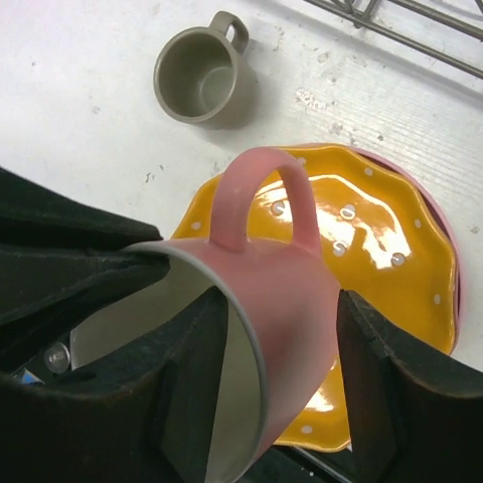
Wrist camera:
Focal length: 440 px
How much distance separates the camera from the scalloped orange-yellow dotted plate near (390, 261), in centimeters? 28.0 centimeters from the camera.
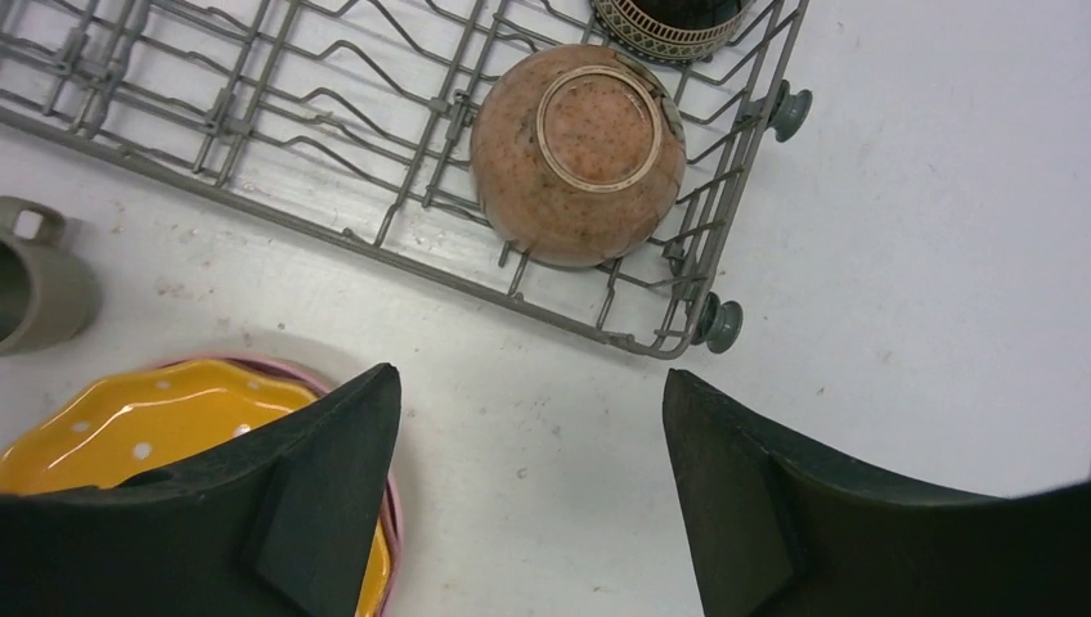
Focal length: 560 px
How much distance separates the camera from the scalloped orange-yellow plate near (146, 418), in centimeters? 28.4 centimeters from the camera.
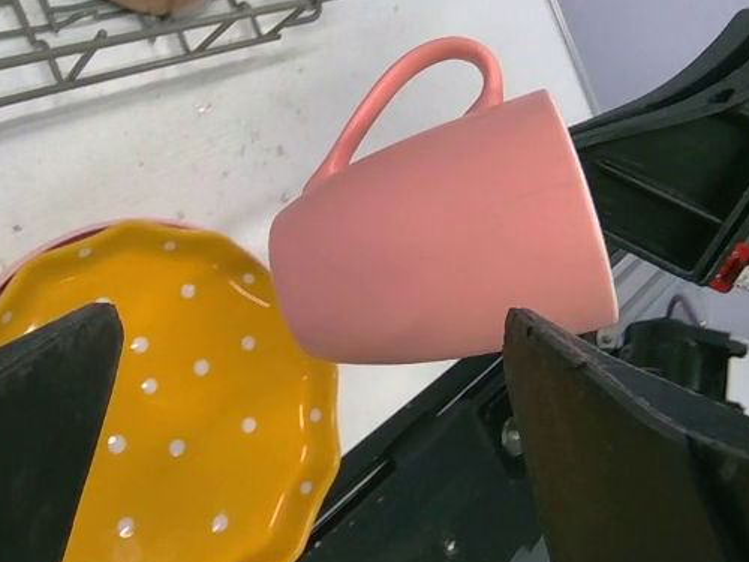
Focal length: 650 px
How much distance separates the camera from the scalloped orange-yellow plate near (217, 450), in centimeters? 33.8 centimeters from the camera.
